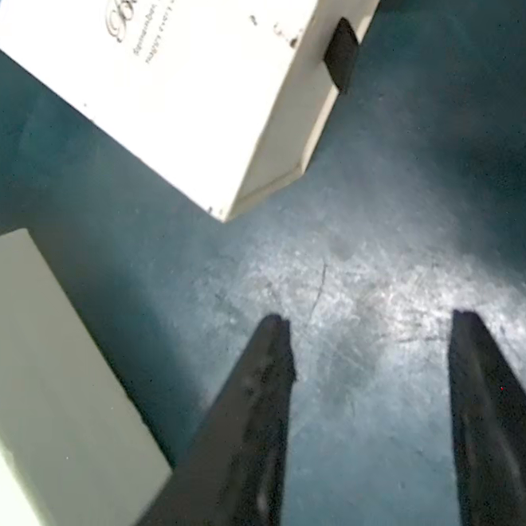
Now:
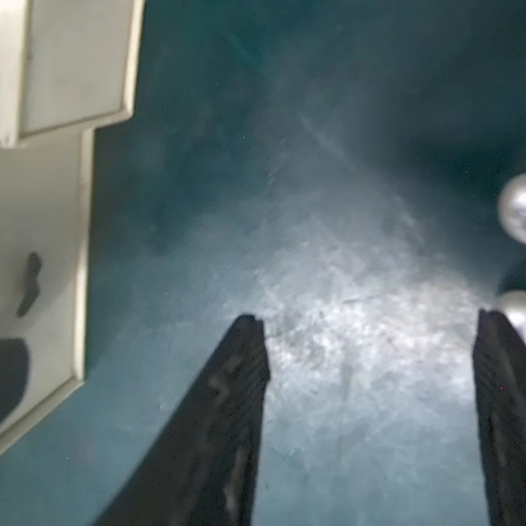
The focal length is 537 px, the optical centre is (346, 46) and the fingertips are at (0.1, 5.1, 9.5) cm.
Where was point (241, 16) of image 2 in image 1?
[473, 5]
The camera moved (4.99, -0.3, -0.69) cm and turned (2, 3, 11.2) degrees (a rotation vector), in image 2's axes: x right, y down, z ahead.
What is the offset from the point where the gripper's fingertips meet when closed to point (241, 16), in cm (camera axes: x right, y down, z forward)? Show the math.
Same point in image 1: (473, 5)
Lens distortion: small
Without the rotation = (473, 5) rotated by (-2, -3, -11.2) degrees = (435, 3)
Shift in x = 435 − 241 = 194 px
Pixels from centre = 435 − 346 = 89 px
Depth = (focal length × move right − pixels from centre × move ahead) ÷ shift = (537 × 4.99 − 89 × (-0.69)) ÷ 194 = (2679.63 − (-61.41)) ÷ 194 = 2741.04 ÷ 194 = 14.1 cm
Right of the camera = (x − centre x) × depth ÷ focal length = (241 − 346) × 14.1 ÷ 537 = -2.8 cm
Down from the camera = (y − centre y) × depth ÷ focal length = (16 − 46) × 14.1 ÷ 537 = -0.8 cm
Offset = (right, down, depth) − fingertips = (-2.8, -0.8, 14.1) − (0.1, 5.1, 9.5) = (-2.9, -5.9, 4.6) cm
Between the fingers? no
